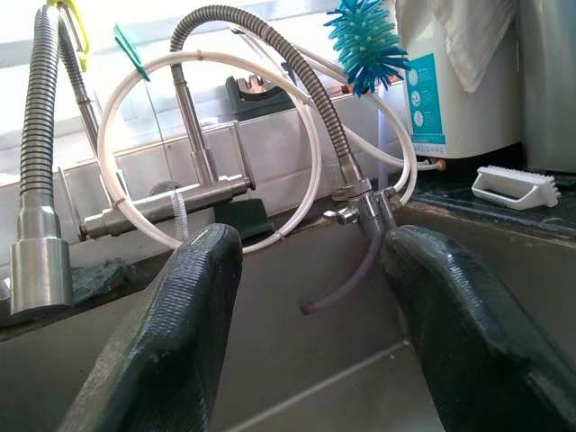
Determine the distance from the point at 190,151 to the tap at 206,167.
Answer:
~0.042 meters.
The tap at 206,167 is how far from the camera?
Answer:
~0.390 meters.
Tell me the distance from the camera to the point at 295,365.
Answer:
~0.461 meters.
The point at 190,247 and the point at 567,99: which one is nearer to the camera?
Answer:
The point at 190,247.
how far the point at 276,79 from the point at 331,116
Answer:
~0.098 meters.
In this picture, how far from the camera is the point at 331,116?
Answer:
~0.303 meters.
